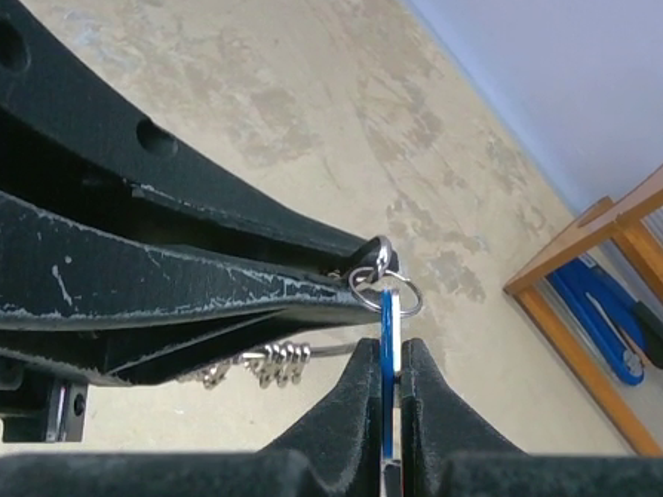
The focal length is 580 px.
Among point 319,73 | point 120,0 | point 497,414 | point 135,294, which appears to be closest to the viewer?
point 135,294

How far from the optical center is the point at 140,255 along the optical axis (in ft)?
0.383

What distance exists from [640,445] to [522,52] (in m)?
0.433

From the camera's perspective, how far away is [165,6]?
0.555 meters

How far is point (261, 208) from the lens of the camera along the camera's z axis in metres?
0.143

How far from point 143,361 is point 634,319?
0.505m

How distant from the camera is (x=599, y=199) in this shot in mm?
633

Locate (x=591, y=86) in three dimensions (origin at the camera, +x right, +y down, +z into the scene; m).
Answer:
(0.274, -0.172, 0.599)

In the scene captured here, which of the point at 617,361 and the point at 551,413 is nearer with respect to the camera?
the point at 551,413

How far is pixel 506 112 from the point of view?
26.52 inches

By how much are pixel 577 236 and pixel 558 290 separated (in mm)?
96

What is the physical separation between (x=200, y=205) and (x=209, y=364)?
5.9 centimetres

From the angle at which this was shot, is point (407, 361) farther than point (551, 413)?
No

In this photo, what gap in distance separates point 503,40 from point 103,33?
409mm

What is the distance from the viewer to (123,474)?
0.034 meters

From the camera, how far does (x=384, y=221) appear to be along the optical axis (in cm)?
54.0

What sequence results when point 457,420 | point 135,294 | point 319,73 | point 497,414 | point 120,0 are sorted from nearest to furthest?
point 457,420 < point 135,294 < point 497,414 < point 120,0 < point 319,73

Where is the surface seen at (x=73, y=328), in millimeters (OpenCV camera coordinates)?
(-44, 14, 105)

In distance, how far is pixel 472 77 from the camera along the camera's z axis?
682mm

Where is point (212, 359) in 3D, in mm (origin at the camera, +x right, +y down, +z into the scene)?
(-34, 32, 169)

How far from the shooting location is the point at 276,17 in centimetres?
60.0

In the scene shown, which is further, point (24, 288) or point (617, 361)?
point (617, 361)

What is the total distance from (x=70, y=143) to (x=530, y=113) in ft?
2.089
